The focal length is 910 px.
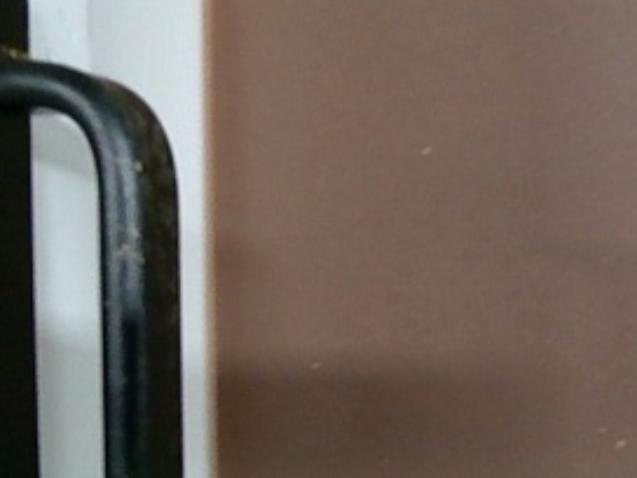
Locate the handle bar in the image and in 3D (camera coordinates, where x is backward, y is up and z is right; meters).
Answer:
(137, 392), at (-0.130, -0.021, -0.024)

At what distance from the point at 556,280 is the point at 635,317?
0.088 feet

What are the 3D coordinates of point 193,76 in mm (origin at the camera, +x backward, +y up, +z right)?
(-297, 51, -38)

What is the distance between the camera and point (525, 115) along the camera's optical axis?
0.904ft

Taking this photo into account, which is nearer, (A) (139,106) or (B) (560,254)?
(A) (139,106)

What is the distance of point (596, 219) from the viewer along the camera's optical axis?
0.880 ft

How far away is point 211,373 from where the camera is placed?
31.0 centimetres

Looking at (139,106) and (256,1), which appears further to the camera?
(256,1)

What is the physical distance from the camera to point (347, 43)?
0.967ft

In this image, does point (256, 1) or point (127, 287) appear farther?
point (256, 1)

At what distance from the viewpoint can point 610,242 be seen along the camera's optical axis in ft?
0.876

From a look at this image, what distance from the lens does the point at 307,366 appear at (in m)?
0.299

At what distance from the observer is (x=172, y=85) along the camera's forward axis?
0.283m

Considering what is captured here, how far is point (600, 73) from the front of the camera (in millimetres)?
268

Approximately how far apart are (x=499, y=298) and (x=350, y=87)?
8.3cm

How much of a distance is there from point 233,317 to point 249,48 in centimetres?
8.8

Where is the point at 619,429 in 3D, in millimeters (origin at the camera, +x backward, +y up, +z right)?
(-266, -58, 92)

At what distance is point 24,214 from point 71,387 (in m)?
0.038
